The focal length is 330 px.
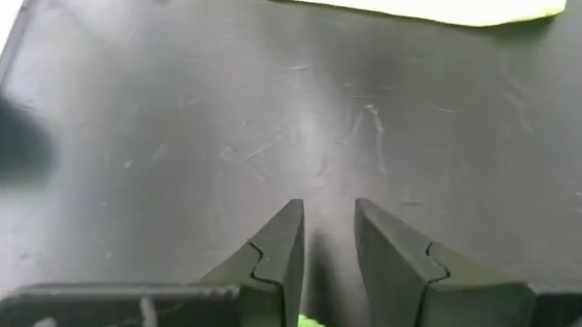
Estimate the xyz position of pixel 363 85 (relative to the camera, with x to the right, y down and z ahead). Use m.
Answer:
(0.032, -0.034, 0.146)

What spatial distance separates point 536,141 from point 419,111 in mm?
43

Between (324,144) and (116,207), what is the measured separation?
97mm

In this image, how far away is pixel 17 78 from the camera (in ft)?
0.69

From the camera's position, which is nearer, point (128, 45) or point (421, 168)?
point (421, 168)

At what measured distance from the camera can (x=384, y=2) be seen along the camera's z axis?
162 millimetres

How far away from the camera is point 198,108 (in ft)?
0.54

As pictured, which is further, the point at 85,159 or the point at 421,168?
the point at 85,159

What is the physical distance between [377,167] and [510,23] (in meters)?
0.09

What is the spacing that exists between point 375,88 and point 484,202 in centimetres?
6.3

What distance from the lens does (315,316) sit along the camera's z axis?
113 mm

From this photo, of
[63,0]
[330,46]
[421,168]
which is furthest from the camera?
[63,0]

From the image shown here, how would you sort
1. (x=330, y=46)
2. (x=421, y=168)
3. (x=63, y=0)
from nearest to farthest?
1. (x=421, y=168)
2. (x=330, y=46)
3. (x=63, y=0)

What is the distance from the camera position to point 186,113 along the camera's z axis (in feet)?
0.54

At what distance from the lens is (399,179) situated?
125mm

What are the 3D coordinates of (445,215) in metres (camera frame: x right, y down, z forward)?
(0.055, 0.018, 0.116)

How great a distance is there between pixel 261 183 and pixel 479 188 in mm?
82

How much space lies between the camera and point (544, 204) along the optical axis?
0.11 metres

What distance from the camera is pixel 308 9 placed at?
17.4 centimetres

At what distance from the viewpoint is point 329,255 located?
0.393 ft

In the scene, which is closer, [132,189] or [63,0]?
[132,189]

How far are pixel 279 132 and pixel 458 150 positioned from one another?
0.07m

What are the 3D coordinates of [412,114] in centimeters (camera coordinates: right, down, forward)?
(5.0, -2.0, 13.4)
